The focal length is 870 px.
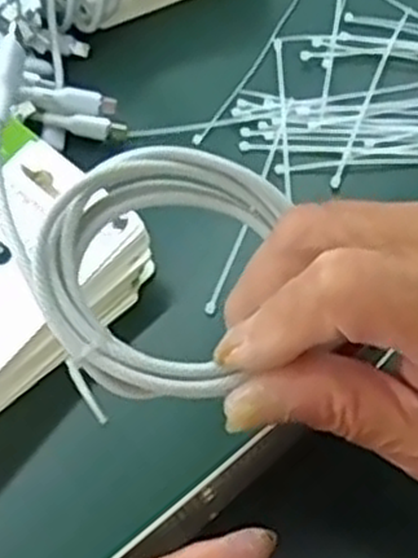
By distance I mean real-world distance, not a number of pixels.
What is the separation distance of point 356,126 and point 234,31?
0.118 metres

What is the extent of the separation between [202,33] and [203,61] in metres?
0.016

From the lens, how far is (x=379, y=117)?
1.390 ft

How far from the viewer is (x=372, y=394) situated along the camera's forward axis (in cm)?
24.3

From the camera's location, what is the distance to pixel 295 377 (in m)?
0.240

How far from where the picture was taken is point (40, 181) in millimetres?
388

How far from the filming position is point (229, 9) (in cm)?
49.3

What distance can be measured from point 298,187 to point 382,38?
0.096m

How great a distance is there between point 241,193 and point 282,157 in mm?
164

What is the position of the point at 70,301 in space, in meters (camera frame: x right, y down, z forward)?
(-0.038, 0.006, 0.243)

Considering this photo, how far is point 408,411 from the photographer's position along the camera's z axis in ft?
0.795

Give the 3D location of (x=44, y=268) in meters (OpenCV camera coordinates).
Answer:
(-0.044, -0.003, 0.241)

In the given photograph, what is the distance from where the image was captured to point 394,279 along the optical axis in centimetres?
21.1

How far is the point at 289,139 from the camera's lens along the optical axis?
421 millimetres

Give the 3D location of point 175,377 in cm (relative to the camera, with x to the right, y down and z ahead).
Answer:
(-0.9, 2.7, 24.3)

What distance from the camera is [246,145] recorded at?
0.426 metres
